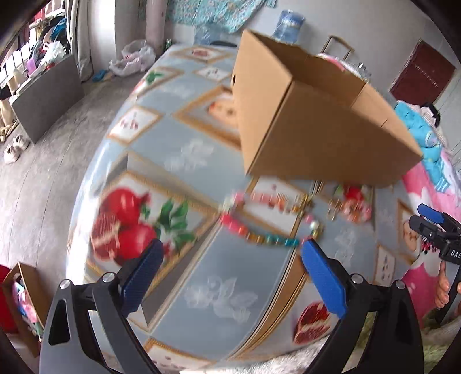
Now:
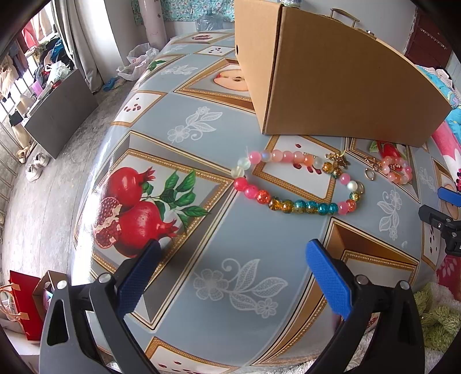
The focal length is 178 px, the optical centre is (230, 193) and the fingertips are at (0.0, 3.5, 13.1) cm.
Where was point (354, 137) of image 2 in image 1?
[324, 180]
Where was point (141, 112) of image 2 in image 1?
[138, 131]
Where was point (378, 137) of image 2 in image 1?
[346, 180]
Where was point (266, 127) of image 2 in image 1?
[250, 170]
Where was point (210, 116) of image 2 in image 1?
[203, 150]
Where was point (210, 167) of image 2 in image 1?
[201, 197]
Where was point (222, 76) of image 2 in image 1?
[216, 105]
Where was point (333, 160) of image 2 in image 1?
[301, 203]
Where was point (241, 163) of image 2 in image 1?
[227, 200]
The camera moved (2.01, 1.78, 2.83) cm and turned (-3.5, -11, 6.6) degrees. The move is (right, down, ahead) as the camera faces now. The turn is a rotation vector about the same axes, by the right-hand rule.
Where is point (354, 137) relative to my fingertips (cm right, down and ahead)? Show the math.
In image 1: (324, 180)
Lens distortion: too large to triangulate
Depth ~ 15.3 cm
Right of the camera ~ 13.6 cm
Down from the camera ~ -6.2 cm
From the fingertips = (right, down, depth) - fingertips = (13.6, -6.2, 15.3) - (0.0, 3.5, 13.1) = (13.6, -9.7, 2.2) cm
Is that point where the fingertips would close? no
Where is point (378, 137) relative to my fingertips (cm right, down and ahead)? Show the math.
In image 1: (346, 180)
Lens distortion: too large to triangulate
Depth ~ 15.3 cm
Right of the camera ~ 18.1 cm
Down from the camera ~ -6.8 cm
From the fingertips = (right, down, depth) - fingertips = (18.1, -6.8, 15.3) - (0.0, 3.5, 13.1) = (18.1, -10.3, 2.2) cm
Is that point where the fingertips would close? no
